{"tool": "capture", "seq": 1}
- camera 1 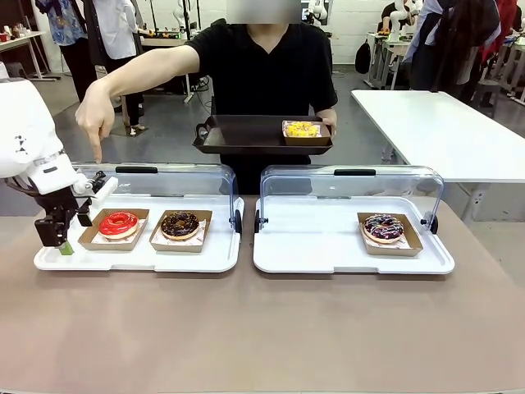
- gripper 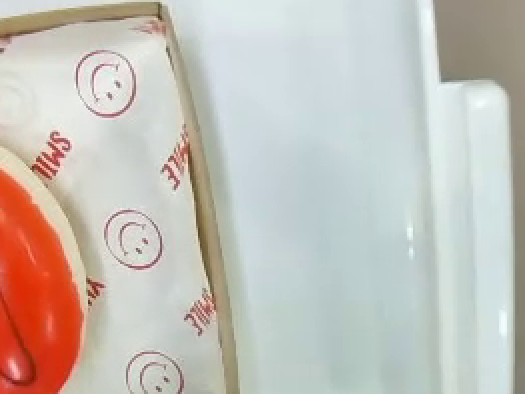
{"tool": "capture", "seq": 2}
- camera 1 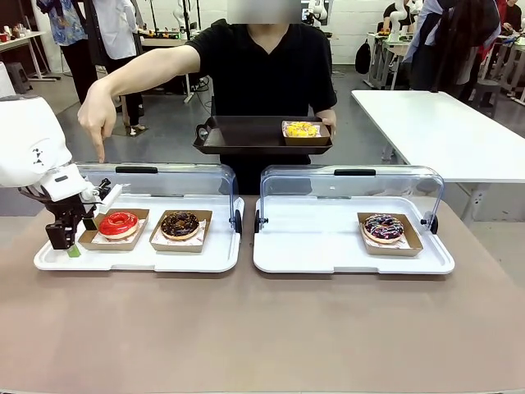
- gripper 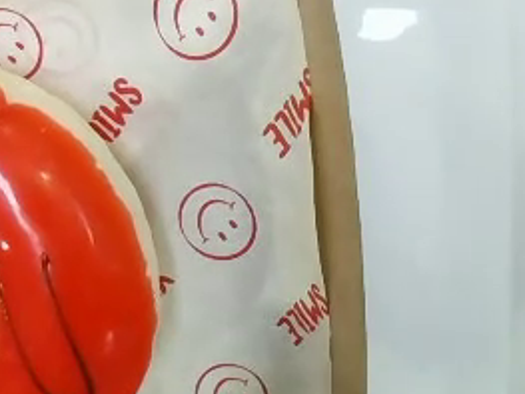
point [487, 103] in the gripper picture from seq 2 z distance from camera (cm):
14.2
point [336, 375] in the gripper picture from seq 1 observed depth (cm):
20.7
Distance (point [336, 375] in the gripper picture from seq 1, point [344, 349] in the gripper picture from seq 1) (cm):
0.9
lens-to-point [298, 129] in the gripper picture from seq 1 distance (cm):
18.6
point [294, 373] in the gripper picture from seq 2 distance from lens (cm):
16.6
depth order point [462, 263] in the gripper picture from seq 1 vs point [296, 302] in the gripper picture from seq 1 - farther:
point [296, 302] in the gripper picture from seq 1
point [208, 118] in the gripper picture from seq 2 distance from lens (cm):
14.8
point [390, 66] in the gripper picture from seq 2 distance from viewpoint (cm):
14.2
